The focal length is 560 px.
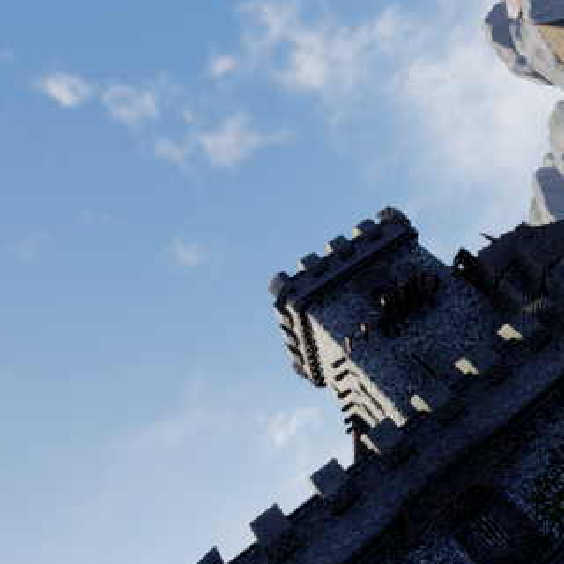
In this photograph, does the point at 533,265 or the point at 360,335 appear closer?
the point at 533,265

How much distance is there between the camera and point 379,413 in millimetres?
36205

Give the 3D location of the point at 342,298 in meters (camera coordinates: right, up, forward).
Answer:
(4.44, -0.94, 38.69)

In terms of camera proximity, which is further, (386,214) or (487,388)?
(386,214)

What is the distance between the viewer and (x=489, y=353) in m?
26.7

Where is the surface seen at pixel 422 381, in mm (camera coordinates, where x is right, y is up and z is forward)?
(8550, -5712, 33632)

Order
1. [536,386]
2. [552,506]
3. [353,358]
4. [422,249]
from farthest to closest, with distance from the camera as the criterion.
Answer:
[422,249] > [353,358] > [536,386] > [552,506]

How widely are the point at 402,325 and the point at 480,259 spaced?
23.7ft

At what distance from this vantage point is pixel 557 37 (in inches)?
1892

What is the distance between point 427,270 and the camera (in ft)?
127

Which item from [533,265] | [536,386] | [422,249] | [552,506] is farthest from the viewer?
[422,249]

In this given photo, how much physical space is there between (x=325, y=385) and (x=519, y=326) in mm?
20226

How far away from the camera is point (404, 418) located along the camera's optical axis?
1285 inches

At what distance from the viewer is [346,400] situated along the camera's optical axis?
1663 inches

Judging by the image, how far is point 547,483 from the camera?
77.1ft

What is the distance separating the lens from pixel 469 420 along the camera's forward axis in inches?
1000

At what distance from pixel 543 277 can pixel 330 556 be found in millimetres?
17763

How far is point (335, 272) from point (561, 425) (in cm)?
1853

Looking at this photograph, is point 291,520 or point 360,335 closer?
point 291,520

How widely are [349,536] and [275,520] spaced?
9.91 feet

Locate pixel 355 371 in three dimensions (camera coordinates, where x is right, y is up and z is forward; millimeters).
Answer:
(4873, -5380, 35950)

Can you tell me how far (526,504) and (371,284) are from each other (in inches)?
740

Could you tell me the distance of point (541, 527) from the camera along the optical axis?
22.4m
